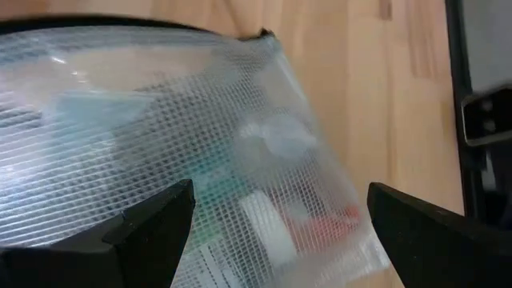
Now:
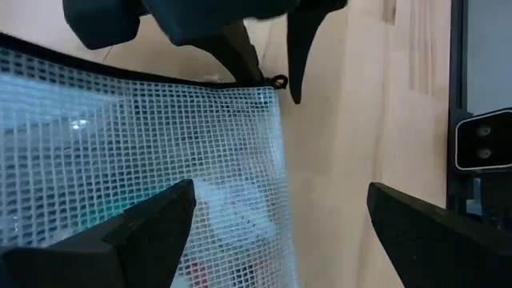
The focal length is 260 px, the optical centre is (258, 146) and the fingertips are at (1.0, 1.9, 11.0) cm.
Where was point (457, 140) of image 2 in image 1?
[464, 118]
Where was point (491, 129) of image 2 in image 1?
[493, 104]
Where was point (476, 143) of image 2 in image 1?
[481, 118]
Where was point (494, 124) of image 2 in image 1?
[494, 99]
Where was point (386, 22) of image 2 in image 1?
[384, 19]
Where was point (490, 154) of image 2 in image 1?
[495, 127]
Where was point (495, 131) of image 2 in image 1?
[496, 106]
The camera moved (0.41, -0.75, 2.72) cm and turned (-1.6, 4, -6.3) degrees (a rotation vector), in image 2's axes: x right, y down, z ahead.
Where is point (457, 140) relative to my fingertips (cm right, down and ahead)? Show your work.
Match in image 1: (464, 118)
Lens distortion: small
Without the rotation = (464, 118) rotated by (1.6, -4, 6.3) degrees = (438, 133)
Disparity in x = 438 - 457 = -19 px
Pixels from centre = 438 - 258 = 180 px
Depth = (focal length * move right - pixels from centre * move ahead) / disparity = (260 * 0.41 - 180 * 2.72) / (-19) = (106.6 - 489.6) / (-19) = -383 / (-19) = 20.2 cm
Right of the camera ~ 15.7 cm
Down from the camera ~ -0.5 cm
From the fingertips = (right, down, depth) - fingertips = (15.7, -0.5, 20.2) - (1.0, 1.9, 11.0) = (14.7, -2.4, 9.2) cm
Between the fingers? no
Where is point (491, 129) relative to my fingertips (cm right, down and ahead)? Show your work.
Match in image 1: (493, 104)
Lens distortion: small
Without the rotation = (493, 104) rotated by (1.6, -4, 6.3) degrees = (466, 123)
Disparity in x = 466 - 491 = -25 px
Pixels from centre = 466 - 258 = 208 px
Depth = (focal length * move right - pixels from centre * move ahead) / disparity = (260 * 0.41 - 208 * 2.72) / (-25) = (106.6 - 565.76) / (-25) = -459.16 / (-25) = 18.4 cm
Right of the camera ~ 16.8 cm
Down from the camera ~ -1.3 cm
From the fingertips = (right, down, depth) - fingertips = (16.8, -1.3, 18.4) - (1.0, 1.9, 11.0) = (15.8, -3.2, 7.4) cm
Between the fingers? no
